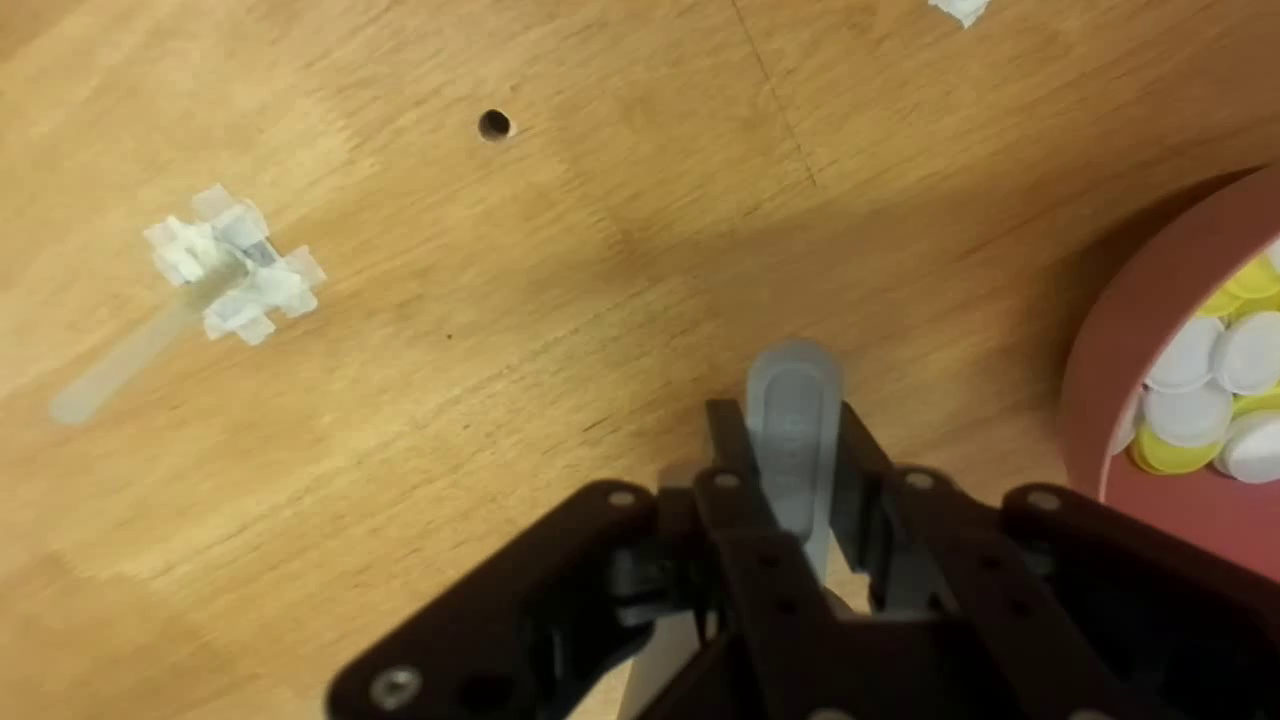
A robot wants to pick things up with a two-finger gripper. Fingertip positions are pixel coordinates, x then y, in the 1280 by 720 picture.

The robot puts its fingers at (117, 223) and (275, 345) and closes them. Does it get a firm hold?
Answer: No

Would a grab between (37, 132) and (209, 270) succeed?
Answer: No

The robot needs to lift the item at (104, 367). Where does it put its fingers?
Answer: [[99, 294], [134, 399]]

